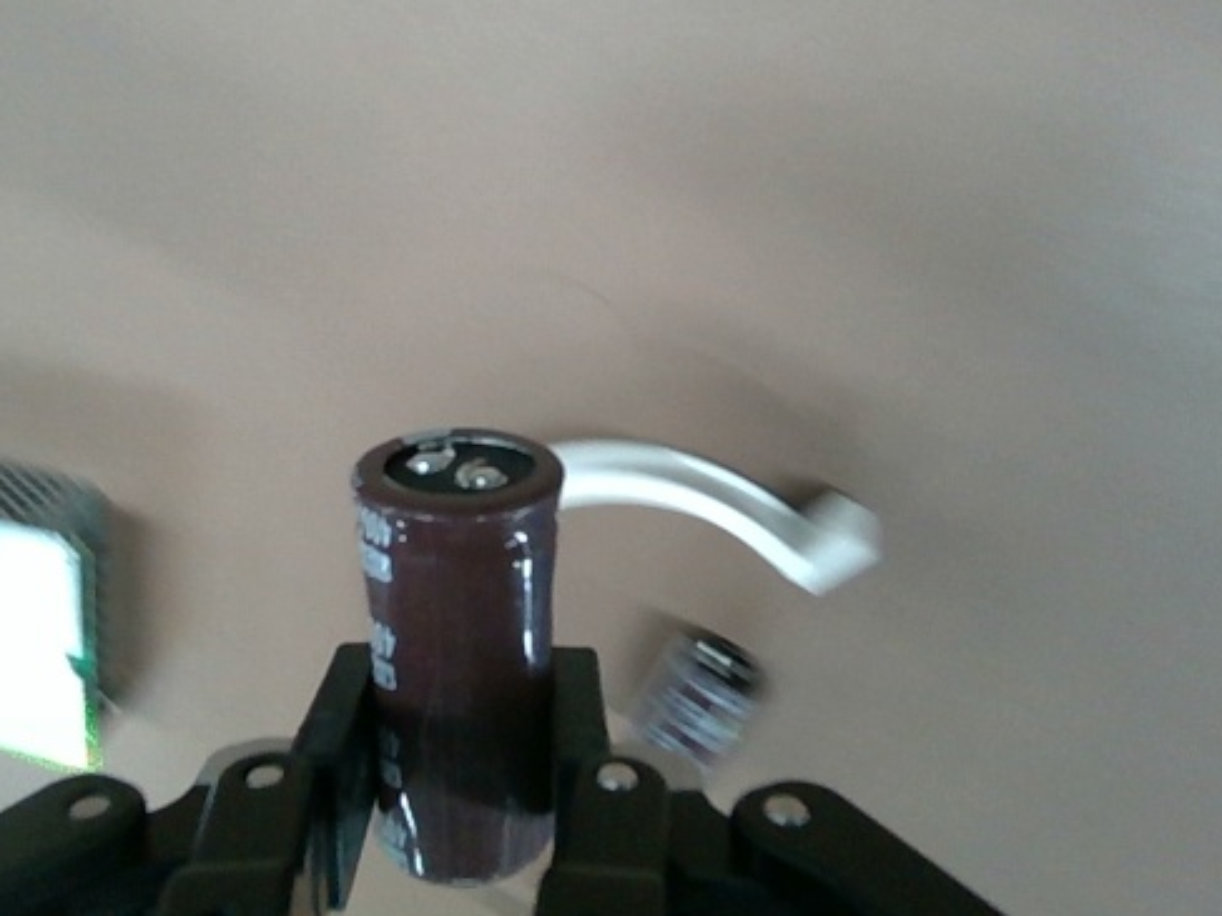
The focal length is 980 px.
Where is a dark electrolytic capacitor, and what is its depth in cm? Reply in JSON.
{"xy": [457, 505], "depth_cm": 12.7}
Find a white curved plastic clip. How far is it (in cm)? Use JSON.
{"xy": [821, 545], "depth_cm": 30.6}
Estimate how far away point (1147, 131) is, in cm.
26.8
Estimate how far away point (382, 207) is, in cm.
31.5
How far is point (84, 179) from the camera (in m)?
0.33
